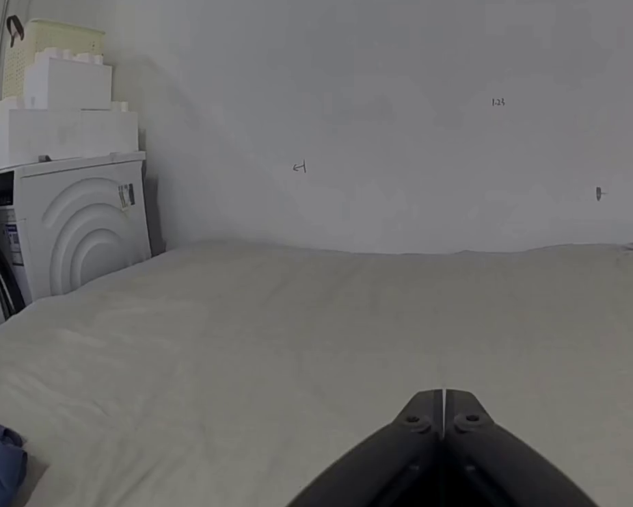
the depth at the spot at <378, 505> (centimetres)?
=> Maybe 6.6 cm.
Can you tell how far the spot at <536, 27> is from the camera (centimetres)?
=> The camera is 90.6 cm from the spot at <536, 27>.
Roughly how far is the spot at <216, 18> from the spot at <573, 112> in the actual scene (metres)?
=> Somewhere around 1.276 m.
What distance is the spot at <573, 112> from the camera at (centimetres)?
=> The depth is 93.4 cm.
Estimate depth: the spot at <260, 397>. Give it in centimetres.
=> Looks like 49.3 cm.
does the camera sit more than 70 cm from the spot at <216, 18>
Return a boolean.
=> True
